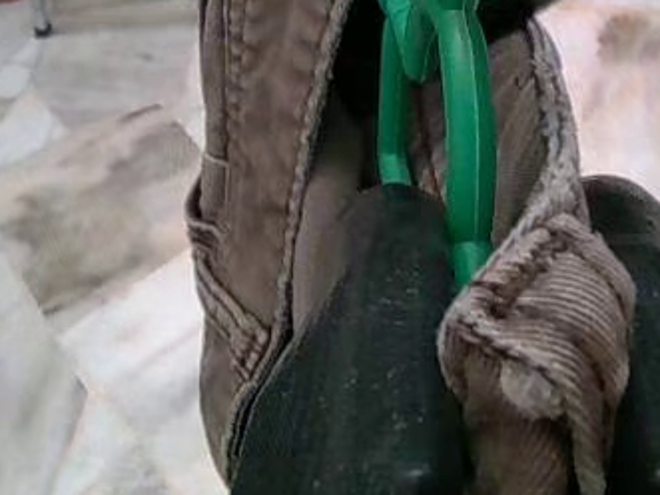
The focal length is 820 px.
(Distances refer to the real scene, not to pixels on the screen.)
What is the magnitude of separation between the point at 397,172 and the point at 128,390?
3.175 feet

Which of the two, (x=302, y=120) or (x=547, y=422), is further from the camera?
(x=302, y=120)

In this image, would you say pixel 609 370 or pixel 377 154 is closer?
pixel 609 370

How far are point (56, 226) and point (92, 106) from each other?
0.22m

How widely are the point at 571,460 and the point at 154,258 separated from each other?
1092mm

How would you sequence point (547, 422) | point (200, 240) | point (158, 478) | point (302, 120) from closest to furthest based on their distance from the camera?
point (547, 422), point (302, 120), point (200, 240), point (158, 478)

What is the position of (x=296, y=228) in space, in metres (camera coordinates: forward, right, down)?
(0.135, -0.005, -0.003)

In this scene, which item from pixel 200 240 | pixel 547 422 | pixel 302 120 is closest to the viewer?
pixel 547 422

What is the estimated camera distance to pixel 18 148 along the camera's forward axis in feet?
4.36

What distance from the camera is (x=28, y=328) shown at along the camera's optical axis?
114.1 centimetres

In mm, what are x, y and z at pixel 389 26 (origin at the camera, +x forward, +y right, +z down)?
(104, 8, -29)

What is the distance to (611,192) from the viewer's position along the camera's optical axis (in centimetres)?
8.6

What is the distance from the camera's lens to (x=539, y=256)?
0.06m

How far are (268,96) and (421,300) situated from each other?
0.08 meters

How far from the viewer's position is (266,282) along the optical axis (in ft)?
0.47

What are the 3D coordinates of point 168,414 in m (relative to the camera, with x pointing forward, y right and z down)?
(1.000, -0.188, 0.195)

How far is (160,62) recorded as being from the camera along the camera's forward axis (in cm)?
131.0

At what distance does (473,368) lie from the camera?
58 mm

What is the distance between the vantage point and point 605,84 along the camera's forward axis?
1.02 meters

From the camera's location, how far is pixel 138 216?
1.17 metres

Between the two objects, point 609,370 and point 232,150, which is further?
point 232,150
